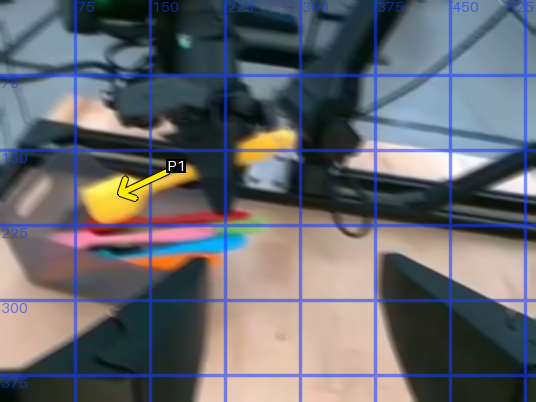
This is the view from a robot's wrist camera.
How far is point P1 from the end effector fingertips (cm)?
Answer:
32.3 cm
